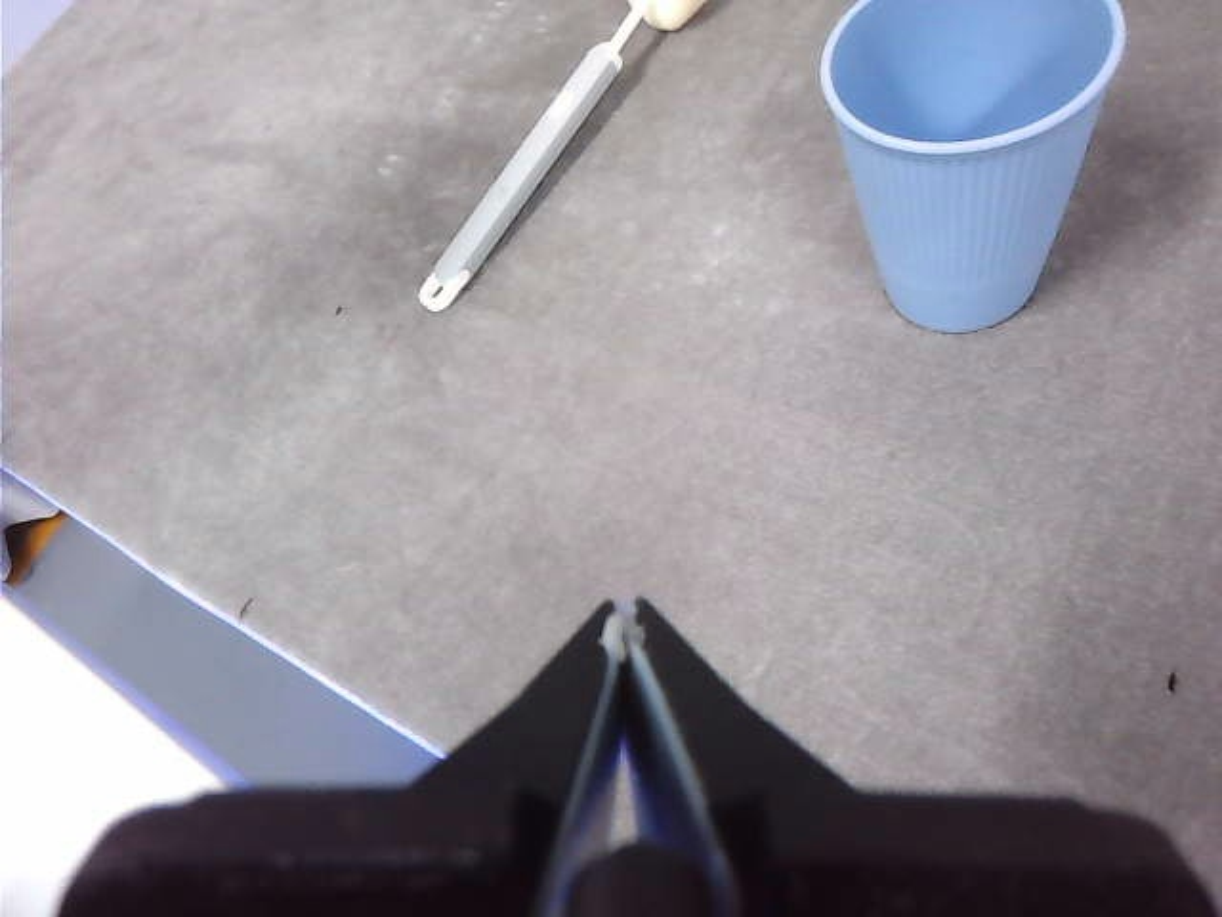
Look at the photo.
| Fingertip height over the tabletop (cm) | 17.2 |
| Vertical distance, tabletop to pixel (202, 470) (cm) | 0.0 |
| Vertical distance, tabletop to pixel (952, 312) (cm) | 1.9 |
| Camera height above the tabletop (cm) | 29.5 |
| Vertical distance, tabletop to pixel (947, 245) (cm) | 6.2 |
